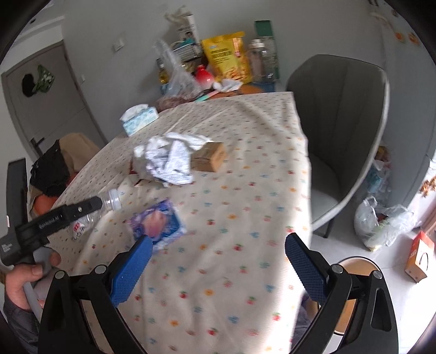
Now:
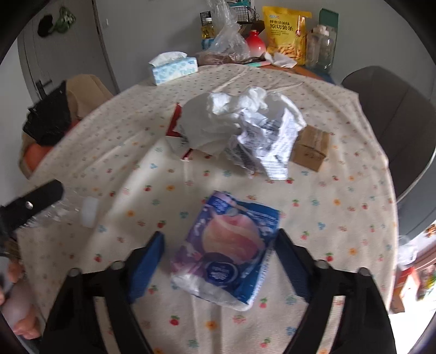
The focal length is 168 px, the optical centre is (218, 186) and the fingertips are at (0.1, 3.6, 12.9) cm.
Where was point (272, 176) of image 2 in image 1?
[176, 183]
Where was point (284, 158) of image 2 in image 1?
[184, 169]
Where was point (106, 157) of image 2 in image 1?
[98, 194]
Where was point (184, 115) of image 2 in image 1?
[133, 160]
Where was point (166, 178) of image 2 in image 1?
[129, 198]
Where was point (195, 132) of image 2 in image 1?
[138, 169]
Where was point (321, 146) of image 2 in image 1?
[209, 154]
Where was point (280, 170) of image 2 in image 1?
[183, 177]
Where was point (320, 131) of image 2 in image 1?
[213, 143]
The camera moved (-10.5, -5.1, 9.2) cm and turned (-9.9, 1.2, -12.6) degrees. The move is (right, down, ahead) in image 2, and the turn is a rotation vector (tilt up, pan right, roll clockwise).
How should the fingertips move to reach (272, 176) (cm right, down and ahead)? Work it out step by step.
In image 1: (176, 183)
Lens distortion: small
Corrected for the turn = (176, 183) rotated by (9.9, -1.2, 12.6) degrees = (176, 144)
Shift in x = 176 − 272 = -96 px
Pixels from centre = 176 − 218 = -42 px
Depth = (focal length × move right − pixels from centre × move ahead) / shift = (168 × (-10.5) − (-42) × 9.2) / (-96) = (-1764 − (-386.4)) / (-96) = -1377.6 / (-96) = 14.3 cm
Right of the camera ≈ 4.8 cm
Down from the camera ≈ -0.9 cm
Offset = (right, down, depth) − fingertips = (4.8, -0.9, 14.3) − (0.1, 3.6, 12.9) = (4.7, -4.5, 1.4) cm
If I closed now, would that point be between the fingertips? no
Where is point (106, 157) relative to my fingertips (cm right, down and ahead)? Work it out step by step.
In image 1: (98, 194)
Lens distortion: significant, but it mostly cancels in the depth
Corrected for the turn = (98, 194) rotated by (9.9, -1.2, 12.6) degrees = (94, 137)
Shift in y = 137 − 157 = -20 px
Pixels from centre = 137 − 186 = -49 px
Depth = (focal length × move down − pixels from centre × move ahead) / shift = (168 × (-5.1) − (-49) × 9.2) / (-20) = (-856.8 − (-450.8)) / (-20) = -406 / (-20) = 20.3 cm
Right of the camera ≈ -16.3 cm
Down from the camera ≈ -4.3 cm
Offset = (right, down, depth) − fingertips = (-16.3, -4.3, 20.3) − (0.1, 3.6, 12.9) = (-16.4, -7.9, 7.4) cm
If I closed now, would that point be between the fingertips? no
